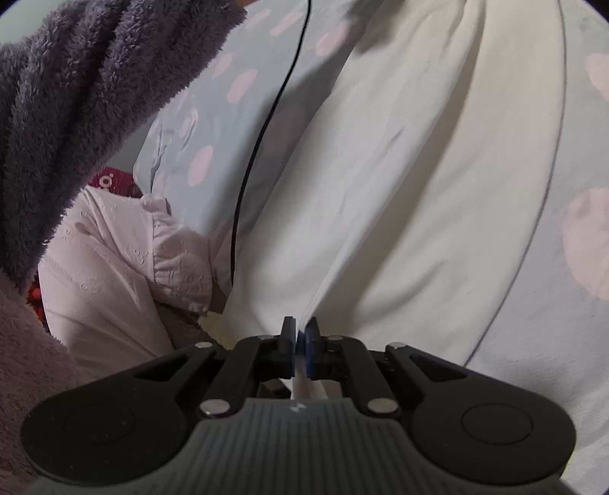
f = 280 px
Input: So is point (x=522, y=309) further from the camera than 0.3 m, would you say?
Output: no
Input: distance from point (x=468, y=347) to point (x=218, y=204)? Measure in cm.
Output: about 30.2 cm
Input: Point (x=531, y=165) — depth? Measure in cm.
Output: about 12.6 cm
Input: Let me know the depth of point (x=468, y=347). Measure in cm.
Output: about 13.6 cm
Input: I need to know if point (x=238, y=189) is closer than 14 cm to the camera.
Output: no
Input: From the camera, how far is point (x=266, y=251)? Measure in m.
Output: about 0.258 m
